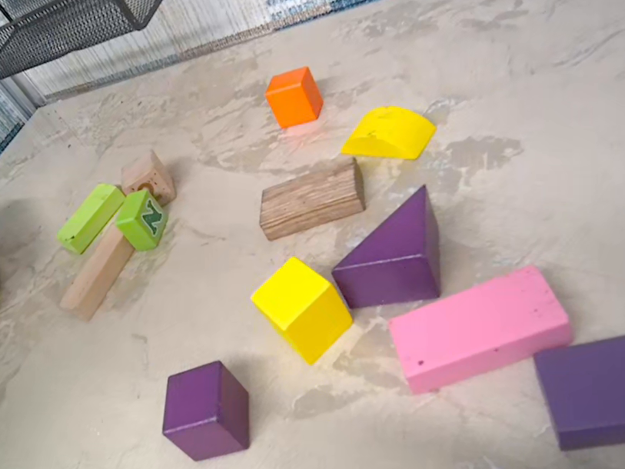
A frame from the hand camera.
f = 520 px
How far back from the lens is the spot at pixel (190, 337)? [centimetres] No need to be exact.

29 centimetres

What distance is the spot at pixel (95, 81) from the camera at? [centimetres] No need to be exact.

68 centimetres

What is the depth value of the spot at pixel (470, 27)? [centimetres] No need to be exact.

38 centimetres

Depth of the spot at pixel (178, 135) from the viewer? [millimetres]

462 millimetres

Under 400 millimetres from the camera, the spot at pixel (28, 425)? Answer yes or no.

yes

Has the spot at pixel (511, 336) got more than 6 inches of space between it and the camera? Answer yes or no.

yes

